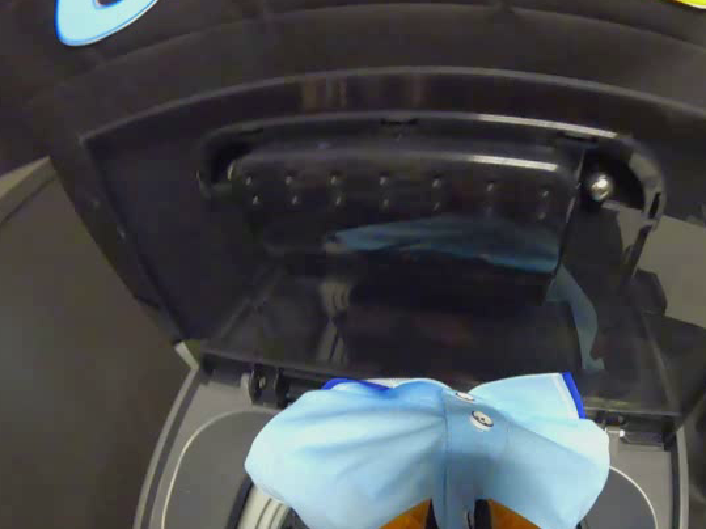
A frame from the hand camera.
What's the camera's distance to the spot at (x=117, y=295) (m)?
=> 0.318 meters
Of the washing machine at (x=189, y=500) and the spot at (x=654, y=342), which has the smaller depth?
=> the spot at (x=654, y=342)
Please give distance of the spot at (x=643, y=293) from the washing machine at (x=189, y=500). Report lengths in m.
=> 0.336 meters
